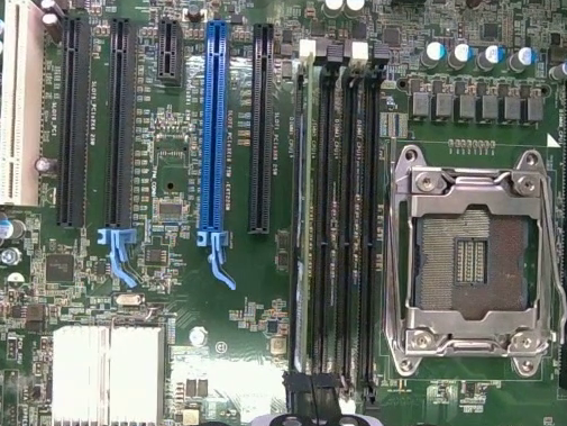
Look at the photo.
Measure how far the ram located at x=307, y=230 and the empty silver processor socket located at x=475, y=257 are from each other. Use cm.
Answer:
7.7 cm.
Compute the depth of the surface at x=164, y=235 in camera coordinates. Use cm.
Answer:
19.7 cm.
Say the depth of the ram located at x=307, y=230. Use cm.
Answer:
19.1 cm.
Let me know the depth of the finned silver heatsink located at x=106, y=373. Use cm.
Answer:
18.5 cm.
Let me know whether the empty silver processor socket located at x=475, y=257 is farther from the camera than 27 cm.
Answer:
No.
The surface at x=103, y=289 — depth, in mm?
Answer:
195 mm.
